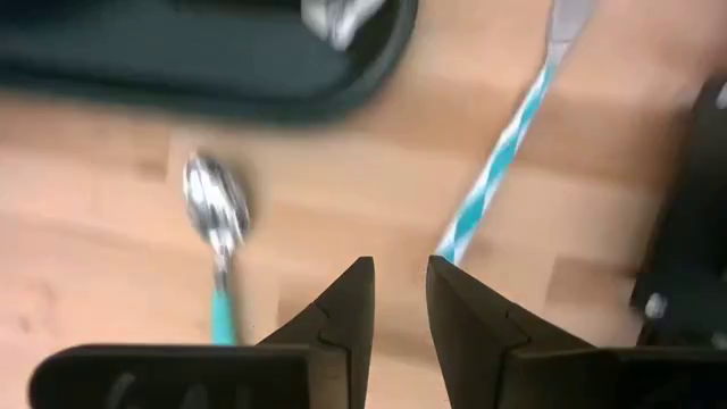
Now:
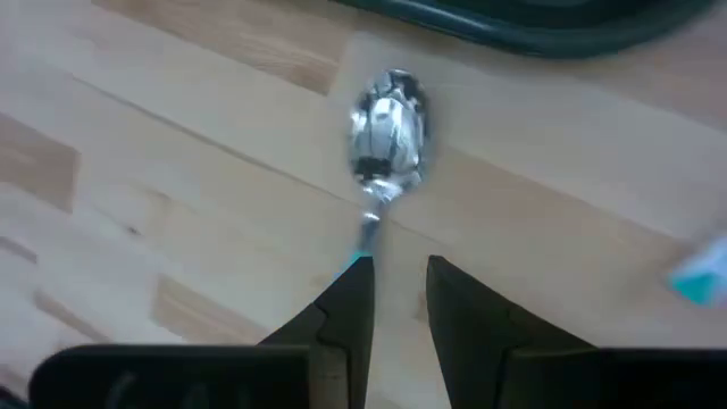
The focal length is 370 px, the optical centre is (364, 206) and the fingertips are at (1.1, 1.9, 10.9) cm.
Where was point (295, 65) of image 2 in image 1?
[138, 160]
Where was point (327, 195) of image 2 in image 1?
[185, 255]
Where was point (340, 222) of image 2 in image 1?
[199, 273]
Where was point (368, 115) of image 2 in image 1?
[200, 187]
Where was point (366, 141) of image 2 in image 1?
[198, 208]
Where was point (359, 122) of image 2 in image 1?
[192, 193]
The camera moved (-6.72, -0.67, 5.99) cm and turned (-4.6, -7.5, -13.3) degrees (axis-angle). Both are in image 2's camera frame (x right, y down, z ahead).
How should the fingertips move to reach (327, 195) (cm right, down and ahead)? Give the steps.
Same point in image 1: (185, 255)
Lens distortion: small
With the camera's turn undone = (185, 255) rotated by (4.6, 7.5, 13.3) degrees = (239, 189)
Parallax in x = 239 - 327 = -88 px
Pixels from centre = 239 - 364 = -125 px
Depth = (focal length × move right - pixels from centre × move ahead) / parallax = (370 × (-6.72) - (-125) × 5.99) / (-88) = (-2486.4 - (-748.75)) / (-88) = -1737.65 / (-88) = 19.7 cm
Right of the camera = (x - centre x) × depth / focal length = (327 - 364) × 19.7 / 370 = -2.0 cm
Down from the camera = (y - centre y) × depth / focal length = (195 - 206) × 19.7 / 370 = -0.6 cm
From the fingertips = (right, down, depth) - fingertips = (-2.0, -0.6, 19.7) - (1.1, 1.9, 10.9) = (-3.1, -2.5, 8.8) cm
Would closing now pinch that exact spot? no
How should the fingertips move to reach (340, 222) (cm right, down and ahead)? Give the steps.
Same point in image 1: (199, 273)
Lens distortion: small
With the camera's turn undone = (199, 273) rotated by (4.6, 7.5, 13.3) degrees = (248, 208)
Parallax in x = 248 - 340 = -92 px
Pixels from centre = 248 - 364 = -116 px
Depth = (focal length × move right - pixels from centre × move ahead) / parallax = (370 × (-6.72) - (-116) × 5.99) / (-92) = (-2486.4 - (-694.84)) / (-92) = -1791.56 / (-92) = 19.5 cm
Right of the camera = (x - centre x) × depth / focal length = (340 - 364) × 19.5 / 370 = -1.3 cm
Down from the camera = (y - centre y) × depth / focal length = (222 - 206) × 19.5 / 370 = 0.8 cm
From the fingertips = (right, down, depth) - fingertips = (-1.3, 0.8, 19.5) - (1.1, 1.9, 10.9) = (-2.4, -1.1, 8.6) cm
Would closing now pinch that exact spot? no
